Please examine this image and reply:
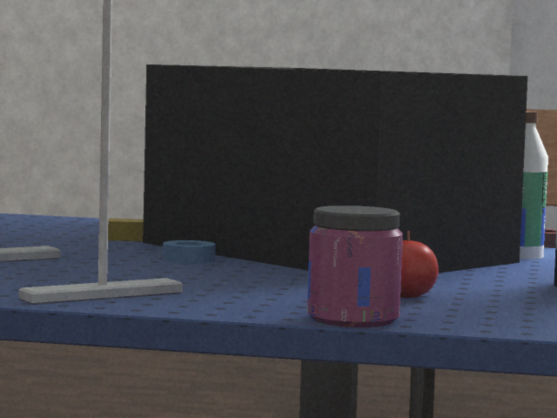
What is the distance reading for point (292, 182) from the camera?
166.1 centimetres

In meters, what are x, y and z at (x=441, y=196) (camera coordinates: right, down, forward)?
(0.180, -0.014, 1.652)

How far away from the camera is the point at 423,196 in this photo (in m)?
1.629

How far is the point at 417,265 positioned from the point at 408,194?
0.175m

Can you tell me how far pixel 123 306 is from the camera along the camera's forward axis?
1.382 meters

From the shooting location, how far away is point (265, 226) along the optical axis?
1695 mm

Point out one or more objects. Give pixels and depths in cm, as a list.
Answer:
- jar (355, 266): 129.6 cm

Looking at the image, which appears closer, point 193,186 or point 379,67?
point 193,186

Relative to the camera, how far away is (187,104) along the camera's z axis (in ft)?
5.835

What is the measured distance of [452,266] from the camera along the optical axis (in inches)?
66.05

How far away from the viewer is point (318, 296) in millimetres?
1314

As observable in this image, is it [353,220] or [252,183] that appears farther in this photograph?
[252,183]

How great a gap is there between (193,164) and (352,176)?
0.831ft

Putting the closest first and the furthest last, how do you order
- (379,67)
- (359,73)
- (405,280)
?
(405,280) → (359,73) → (379,67)

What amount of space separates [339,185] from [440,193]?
120 mm

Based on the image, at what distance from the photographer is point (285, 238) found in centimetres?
167.4

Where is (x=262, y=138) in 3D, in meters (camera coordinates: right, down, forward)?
(-0.018, -0.079, 1.692)

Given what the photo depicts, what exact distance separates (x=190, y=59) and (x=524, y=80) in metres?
3.763
